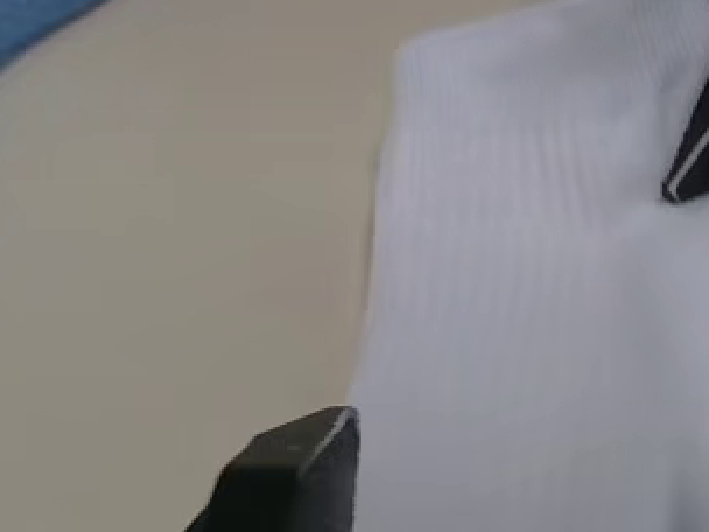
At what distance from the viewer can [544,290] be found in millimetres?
166

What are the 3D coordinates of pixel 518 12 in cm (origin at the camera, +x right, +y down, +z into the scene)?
(4.1, -6.3, 23.2)

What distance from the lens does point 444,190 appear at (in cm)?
19.2

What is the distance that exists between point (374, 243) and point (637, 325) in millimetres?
54

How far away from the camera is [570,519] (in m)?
0.127

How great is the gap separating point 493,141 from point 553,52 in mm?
31

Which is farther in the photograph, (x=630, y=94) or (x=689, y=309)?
(x=630, y=94)

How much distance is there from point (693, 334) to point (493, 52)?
0.099 m

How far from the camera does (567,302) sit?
163 mm

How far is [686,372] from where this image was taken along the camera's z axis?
0.478ft

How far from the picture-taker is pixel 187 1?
0.269 metres

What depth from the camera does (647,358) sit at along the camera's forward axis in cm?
15.0

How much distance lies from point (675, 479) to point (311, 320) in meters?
0.069

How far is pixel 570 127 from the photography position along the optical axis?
200mm

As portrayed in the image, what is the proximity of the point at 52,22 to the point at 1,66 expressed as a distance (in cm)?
2.2

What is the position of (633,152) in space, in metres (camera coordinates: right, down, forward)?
(0.058, -0.024, 0.190)

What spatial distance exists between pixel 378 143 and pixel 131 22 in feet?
0.300

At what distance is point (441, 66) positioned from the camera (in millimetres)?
225

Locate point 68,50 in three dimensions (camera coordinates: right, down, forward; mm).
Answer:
(-72, -54, 251)
